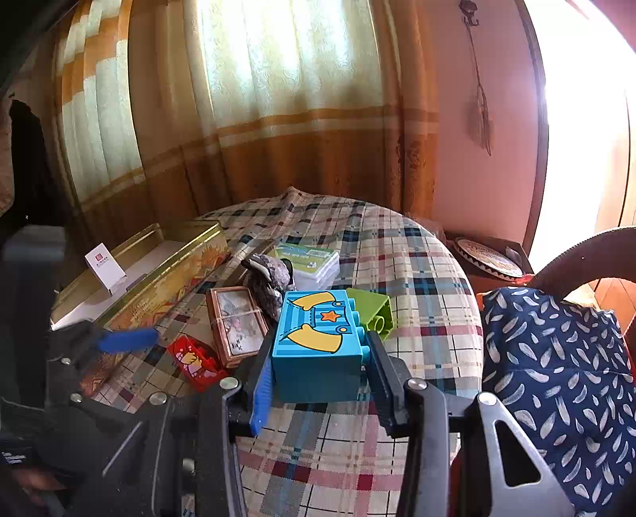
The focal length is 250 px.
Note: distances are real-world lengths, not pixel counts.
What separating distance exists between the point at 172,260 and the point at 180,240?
17.2 cm

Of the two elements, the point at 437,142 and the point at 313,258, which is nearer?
the point at 313,258

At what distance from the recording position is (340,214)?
1.232 ft

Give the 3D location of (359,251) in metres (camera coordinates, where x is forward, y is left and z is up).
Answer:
(0.285, -0.045, 0.026)

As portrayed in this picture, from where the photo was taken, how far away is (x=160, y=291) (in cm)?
22.6

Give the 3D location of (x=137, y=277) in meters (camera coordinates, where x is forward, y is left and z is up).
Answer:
(0.303, 0.285, -0.006)

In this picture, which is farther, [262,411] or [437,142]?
[437,142]

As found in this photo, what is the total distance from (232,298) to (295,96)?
66.8cm

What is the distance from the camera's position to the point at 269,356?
0.320 ft

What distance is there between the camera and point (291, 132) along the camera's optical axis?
0.614 metres

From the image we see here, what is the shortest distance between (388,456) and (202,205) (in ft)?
2.979

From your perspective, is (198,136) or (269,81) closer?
(269,81)

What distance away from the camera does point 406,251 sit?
262 millimetres

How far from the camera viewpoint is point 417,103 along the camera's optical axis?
0.456 meters

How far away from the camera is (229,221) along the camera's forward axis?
43.2cm

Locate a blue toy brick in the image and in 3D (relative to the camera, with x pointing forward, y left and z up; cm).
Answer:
[318,338], at (10.7, 0.1, -2.9)

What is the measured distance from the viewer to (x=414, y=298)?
0.659 ft

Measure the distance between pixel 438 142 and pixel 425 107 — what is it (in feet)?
0.612

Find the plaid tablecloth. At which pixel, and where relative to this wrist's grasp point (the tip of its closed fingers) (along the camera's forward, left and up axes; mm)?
[421,286], offset (82, -91, 25)
